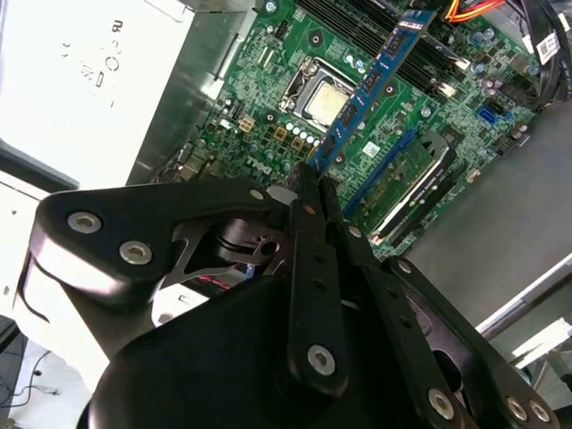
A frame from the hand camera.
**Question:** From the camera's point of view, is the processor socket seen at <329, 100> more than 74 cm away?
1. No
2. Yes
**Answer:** 1

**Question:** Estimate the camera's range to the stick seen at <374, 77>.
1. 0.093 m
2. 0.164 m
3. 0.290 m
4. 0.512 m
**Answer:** 2

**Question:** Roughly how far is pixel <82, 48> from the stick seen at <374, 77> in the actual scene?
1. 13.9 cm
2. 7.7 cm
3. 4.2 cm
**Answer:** 1

